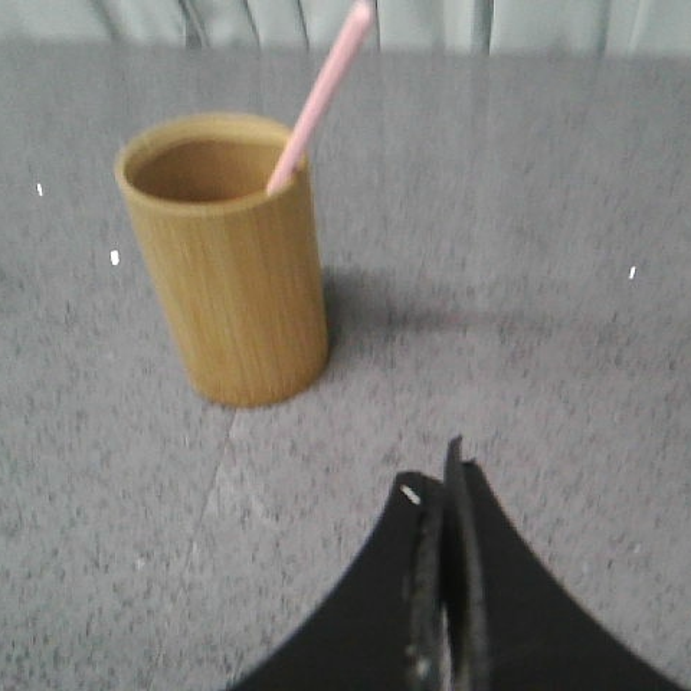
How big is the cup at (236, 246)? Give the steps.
Real span ≈ 14.7 cm
Endpoints: (193, 117), (288, 397)
Apparent span = √((288 - 193)² + (397 - 117)²) = 296 px
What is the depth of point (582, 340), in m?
0.41
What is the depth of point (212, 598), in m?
0.31
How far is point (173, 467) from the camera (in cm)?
35.2
